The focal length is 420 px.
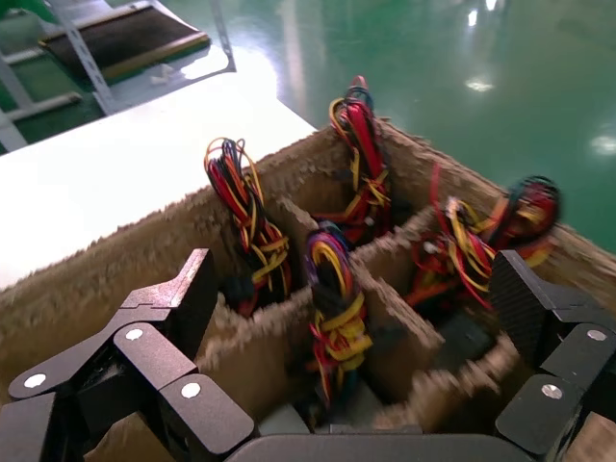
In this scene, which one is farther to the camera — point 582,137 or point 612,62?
point 612,62

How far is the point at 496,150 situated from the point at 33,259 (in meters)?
1.61

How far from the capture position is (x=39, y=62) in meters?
2.60

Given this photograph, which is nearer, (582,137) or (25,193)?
(25,193)

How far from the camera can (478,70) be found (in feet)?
6.87

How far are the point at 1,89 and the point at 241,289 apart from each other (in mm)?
2730

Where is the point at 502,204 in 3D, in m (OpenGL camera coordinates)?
(0.116, 0.016, -0.244)

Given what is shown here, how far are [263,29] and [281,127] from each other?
2.27 metres

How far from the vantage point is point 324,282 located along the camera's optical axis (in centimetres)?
23.7

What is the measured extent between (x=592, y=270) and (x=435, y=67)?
2.19m

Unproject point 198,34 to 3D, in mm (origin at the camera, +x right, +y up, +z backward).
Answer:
(-428, 774, -1670)

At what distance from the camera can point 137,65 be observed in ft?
5.17

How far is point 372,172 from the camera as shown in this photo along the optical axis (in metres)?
0.31

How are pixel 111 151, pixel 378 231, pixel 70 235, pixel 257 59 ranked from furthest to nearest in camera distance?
pixel 257 59 > pixel 111 151 > pixel 70 235 > pixel 378 231

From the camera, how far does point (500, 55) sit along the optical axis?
2.16 m

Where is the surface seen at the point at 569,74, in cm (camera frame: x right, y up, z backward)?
(126.2, 75.6, -196.8)

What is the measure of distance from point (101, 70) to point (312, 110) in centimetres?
91.5

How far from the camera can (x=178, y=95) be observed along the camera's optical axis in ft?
3.13

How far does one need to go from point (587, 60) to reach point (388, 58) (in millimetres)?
995

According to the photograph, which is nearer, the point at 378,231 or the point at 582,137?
the point at 378,231

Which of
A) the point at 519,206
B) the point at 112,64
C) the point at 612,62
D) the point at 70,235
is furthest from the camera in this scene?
the point at 612,62

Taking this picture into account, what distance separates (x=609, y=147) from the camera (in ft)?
5.23

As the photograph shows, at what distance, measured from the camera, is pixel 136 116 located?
91.1cm
